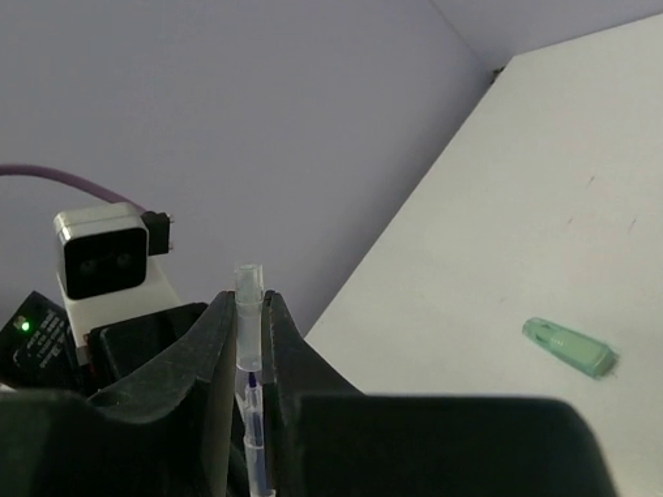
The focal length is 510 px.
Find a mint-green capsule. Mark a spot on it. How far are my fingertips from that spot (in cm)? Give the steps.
Where the fingertips would meet: pixel (249, 306), depth ≈ 14.9 cm
Mint-green capsule: pixel (581, 351), depth ≈ 40.5 cm
Forward = object depth - fingertip depth = 40.5 - 14.9 = 25.6 cm
Right of the fingertips ≈ 25.5 cm
Down from the fingertips ≈ 7.0 cm
Distance = √(forward² + right² + down²) = √(25.6² + 25.5² + 7.0²) = 36.8 cm
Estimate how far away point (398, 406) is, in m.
0.034
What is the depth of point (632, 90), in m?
0.571
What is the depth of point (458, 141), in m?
0.802
